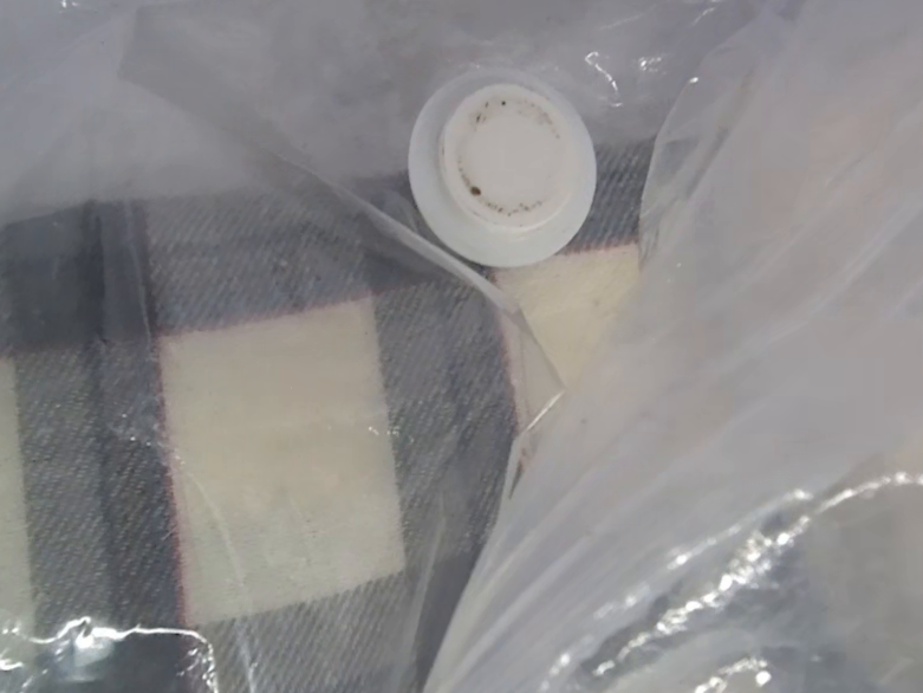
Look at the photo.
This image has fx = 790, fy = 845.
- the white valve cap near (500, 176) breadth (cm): 6.0
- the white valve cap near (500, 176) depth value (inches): 9.8
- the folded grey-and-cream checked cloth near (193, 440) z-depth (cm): 25.2
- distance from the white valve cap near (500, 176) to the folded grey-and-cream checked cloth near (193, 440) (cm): 12.4
